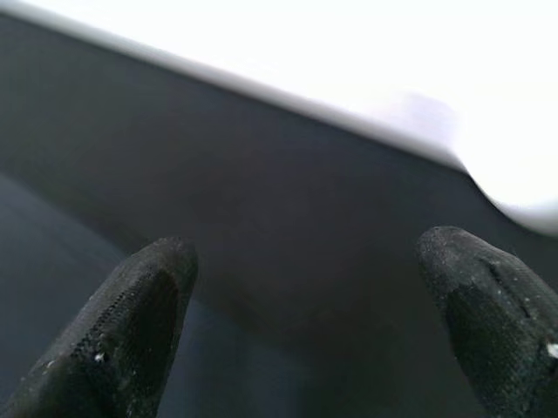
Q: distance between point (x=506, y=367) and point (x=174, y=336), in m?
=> 0.068 meters
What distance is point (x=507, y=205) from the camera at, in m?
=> 0.139 meters
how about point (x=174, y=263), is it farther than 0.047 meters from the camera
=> Yes
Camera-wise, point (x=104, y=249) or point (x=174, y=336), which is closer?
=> Point (x=174, y=336)
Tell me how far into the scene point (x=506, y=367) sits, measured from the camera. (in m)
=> 0.065 meters
